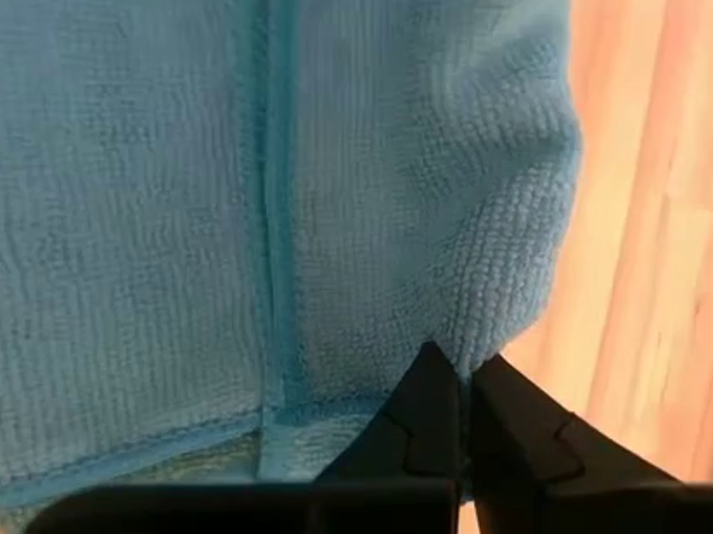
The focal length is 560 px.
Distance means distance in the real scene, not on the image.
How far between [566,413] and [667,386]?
0.648 ft

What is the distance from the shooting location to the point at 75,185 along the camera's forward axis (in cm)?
11.0

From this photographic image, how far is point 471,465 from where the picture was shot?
90 mm

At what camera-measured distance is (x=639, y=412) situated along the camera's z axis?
226 mm

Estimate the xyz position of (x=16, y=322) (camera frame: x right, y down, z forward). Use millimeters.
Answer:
(-61, 10, 108)

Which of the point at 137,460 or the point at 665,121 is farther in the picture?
the point at 665,121

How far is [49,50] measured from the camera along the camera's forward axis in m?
0.105

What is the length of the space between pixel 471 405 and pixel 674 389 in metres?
0.199

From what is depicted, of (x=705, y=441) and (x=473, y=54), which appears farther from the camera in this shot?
(x=705, y=441)

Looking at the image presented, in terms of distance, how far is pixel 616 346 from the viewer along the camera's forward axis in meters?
0.211

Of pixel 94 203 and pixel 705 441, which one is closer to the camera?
pixel 94 203

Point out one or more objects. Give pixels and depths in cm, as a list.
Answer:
- blue cloth (211, 197): 12.0 cm

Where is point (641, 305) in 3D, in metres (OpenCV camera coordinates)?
(0.115, 0.015, 0.214)

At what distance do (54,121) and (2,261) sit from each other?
0.087 ft

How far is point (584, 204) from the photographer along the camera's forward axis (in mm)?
188

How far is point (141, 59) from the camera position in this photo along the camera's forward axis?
11.2cm

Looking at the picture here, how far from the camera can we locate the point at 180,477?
122mm

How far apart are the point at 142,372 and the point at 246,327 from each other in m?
0.022
